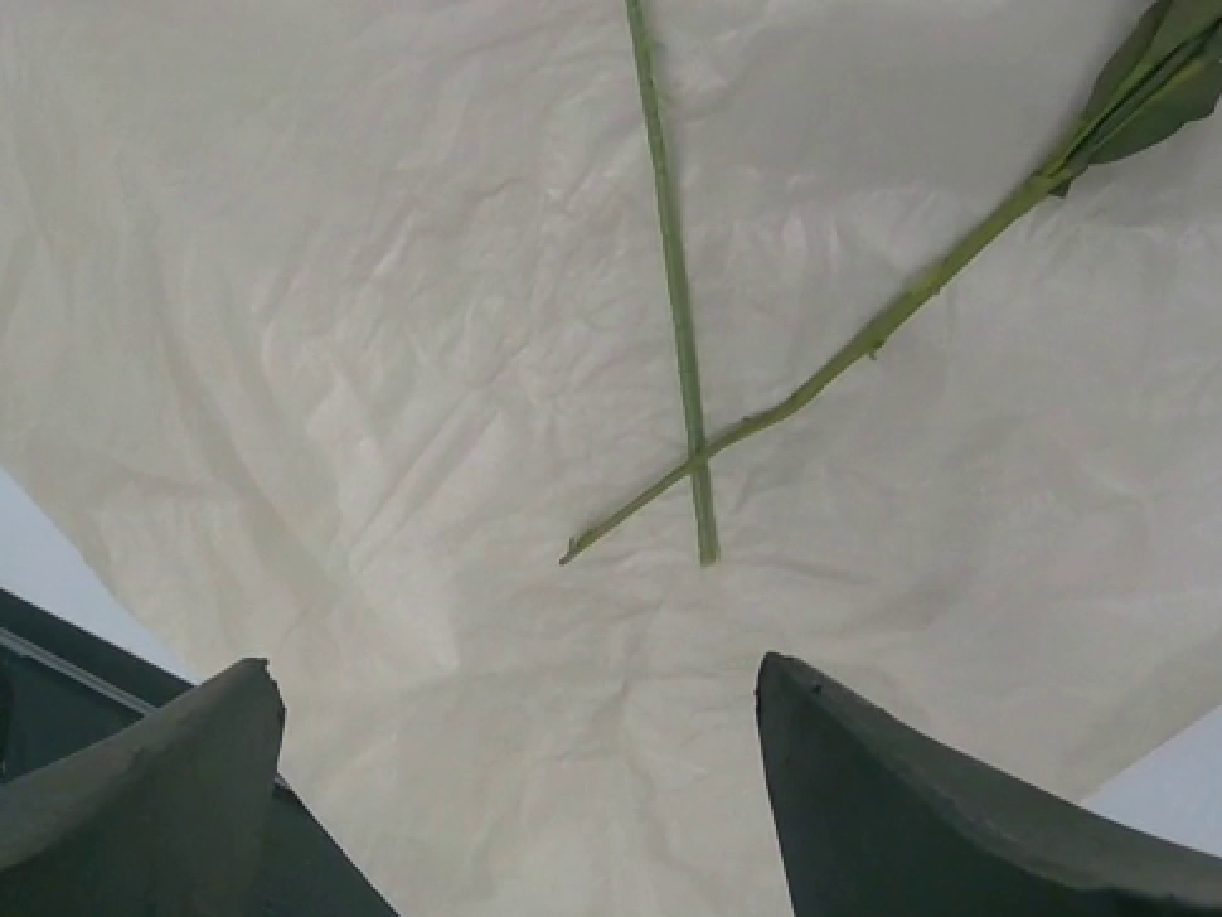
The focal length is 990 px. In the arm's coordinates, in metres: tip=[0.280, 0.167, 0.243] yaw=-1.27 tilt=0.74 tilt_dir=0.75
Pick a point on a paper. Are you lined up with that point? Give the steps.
Paper: pixel (291, 296)
Spot straight below the gripper: (757, 473)
Offset right in the picture: about -0.194 m
Offset up in the picture: about 0.066 m
Picture right, in the arm's axes = (cos(yaw), sin(yaw)) = (cos(-1.27), sin(-1.27)) = (0.296, -0.955)
Picture up, in the arm's axes = (-sin(yaw), cos(yaw)) = (0.955, 0.296)
Move = offset right * picture right + offset up * picture up = -0.194 * (0.296, -0.955) + 0.066 * (0.955, 0.296) = (0.006, 0.205) m
Goal = tip + move = (0.280, 0.167) + (0.006, 0.205) = (0.286, 0.372) m
Length of the move = sqrt(0.006^2 + 0.205^2) = 0.205 m
Lined up (within 0.02 m)? 0.205 >= 0.02, so no
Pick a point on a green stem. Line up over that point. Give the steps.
Green stem: pixel (684, 296)
Spot straight below the gripper: (757, 473)
Offset right in the picture: about -0.029 m
Offset up in the picture: about 0.063 m
Picture right, in the arm's axes = (cos(yaw), sin(yaw)) = (cos(-1.27), sin(-1.27)) = (0.296, -0.955)
Picture up, in the arm's axes = (-sin(yaw), cos(yaw)) = (0.955, 0.296)
Move = offset right * picture right + offset up * picture up = -0.029 * (0.296, -0.955) + 0.063 * (0.955, 0.296) = (0.052, 0.046) m
Goal = tip + move = (0.280, 0.167) + (0.052, 0.046) = (0.332, 0.213) m
Length of the move = sqrt(0.052^2 + 0.046^2) = 0.069 m
Lined up to begin with (within 0.02 m)? 0.069 >= 0.02, so no
